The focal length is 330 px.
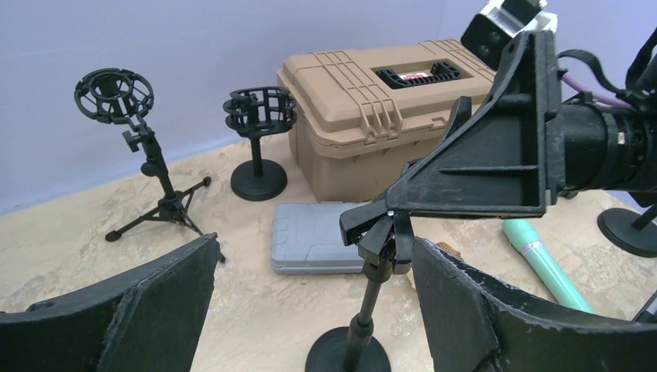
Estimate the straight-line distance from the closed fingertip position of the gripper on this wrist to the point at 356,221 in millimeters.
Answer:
59

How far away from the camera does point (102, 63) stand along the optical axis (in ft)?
1.78

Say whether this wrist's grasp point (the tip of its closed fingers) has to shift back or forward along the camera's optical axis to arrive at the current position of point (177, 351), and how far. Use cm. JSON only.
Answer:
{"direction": "back", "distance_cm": 4.1}

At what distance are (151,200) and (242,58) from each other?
0.33 meters

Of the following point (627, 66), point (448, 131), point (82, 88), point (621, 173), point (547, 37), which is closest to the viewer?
point (547, 37)

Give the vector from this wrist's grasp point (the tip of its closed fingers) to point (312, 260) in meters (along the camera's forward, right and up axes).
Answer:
(0.342, -0.023, -0.080)

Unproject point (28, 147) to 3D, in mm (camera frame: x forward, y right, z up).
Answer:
(554, -514, 69)

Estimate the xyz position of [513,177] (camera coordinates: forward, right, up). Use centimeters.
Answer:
(17.5, 9.5, 0.6)

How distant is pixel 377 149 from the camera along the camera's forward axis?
50.8 centimetres

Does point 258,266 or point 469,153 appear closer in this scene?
point 469,153

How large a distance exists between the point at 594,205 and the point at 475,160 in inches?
27.00

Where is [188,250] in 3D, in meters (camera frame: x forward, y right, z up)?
(0.118, -0.052, -0.022)

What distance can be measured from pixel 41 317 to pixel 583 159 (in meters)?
0.24

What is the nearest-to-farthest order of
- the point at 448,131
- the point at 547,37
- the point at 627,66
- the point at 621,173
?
the point at 547,37, the point at 621,173, the point at 448,131, the point at 627,66

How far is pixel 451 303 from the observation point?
0.10 meters

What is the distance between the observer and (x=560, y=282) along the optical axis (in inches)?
19.93

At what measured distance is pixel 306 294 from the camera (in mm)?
499

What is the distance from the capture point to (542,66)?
173mm

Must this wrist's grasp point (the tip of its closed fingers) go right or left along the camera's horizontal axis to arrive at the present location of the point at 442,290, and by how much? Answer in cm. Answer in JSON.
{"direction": "right", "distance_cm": 4.3}

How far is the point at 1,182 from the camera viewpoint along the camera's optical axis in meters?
0.56

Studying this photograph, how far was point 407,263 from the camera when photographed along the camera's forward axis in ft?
0.62

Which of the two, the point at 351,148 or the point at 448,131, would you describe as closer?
the point at 448,131

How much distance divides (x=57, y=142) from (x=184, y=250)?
24.94 inches

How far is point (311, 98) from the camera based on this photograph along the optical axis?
50.0cm

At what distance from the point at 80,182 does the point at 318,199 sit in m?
0.46

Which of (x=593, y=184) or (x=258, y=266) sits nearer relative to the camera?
(x=593, y=184)

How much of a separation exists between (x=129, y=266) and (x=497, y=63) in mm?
554
